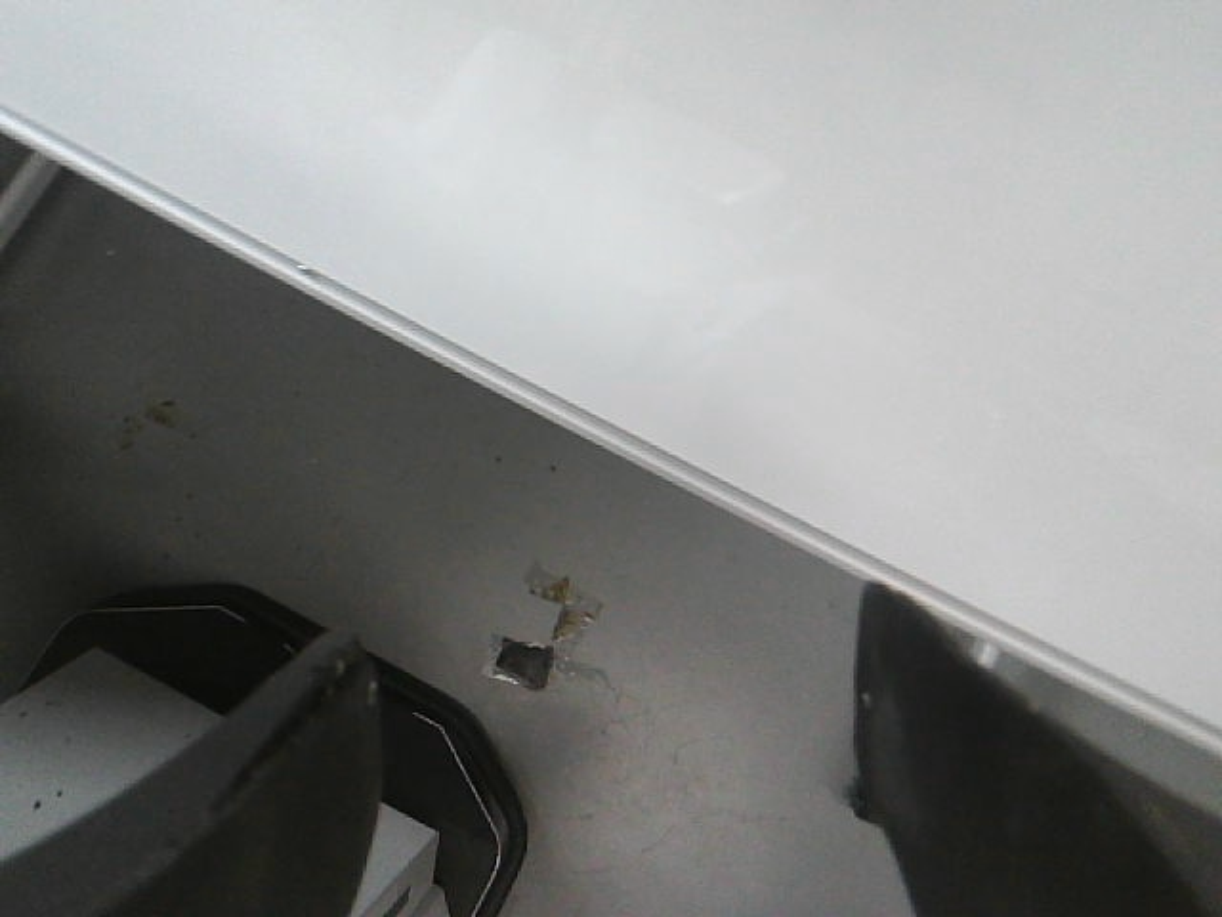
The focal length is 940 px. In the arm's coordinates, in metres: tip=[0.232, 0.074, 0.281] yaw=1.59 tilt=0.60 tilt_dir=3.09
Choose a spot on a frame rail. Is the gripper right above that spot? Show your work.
Frame rail: pixel (571, 423)
Where the gripper would land: (585, 673)
Gap right in the image ≈ -0.009 m
Gap up in the image ≈ 0.124 m
Image right, in the arm's axes = (cos(yaw), sin(yaw)) = (cos(1.59), sin(1.59)) = (-0.019, 1.000)
Image up, in the arm's axes = (-sin(yaw), cos(yaw)) = (-1.000, -0.019)
Move = gap right * image right + gap up * image up = -0.009 * (-0.019, 1.000) + 0.124 * (-1.000, -0.019) = (-0.124, -0.011) m
Goal = tip + move = (0.232, 0.074) + (-0.124, -0.011) = (0.108, 0.063) m
Length of the move = sqrt((-0.124)^2 + (-0.011)^2) = 0.124 m
Lined up (within 0.02 m)? 0.124 >= 0.02, so no
